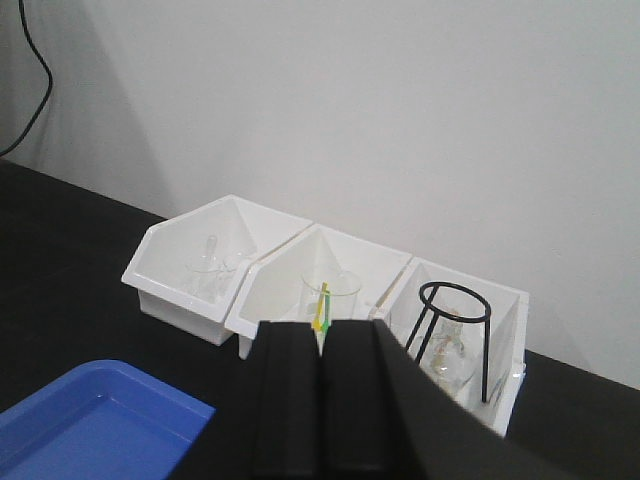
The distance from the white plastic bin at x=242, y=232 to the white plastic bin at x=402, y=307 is 30.9 cm.
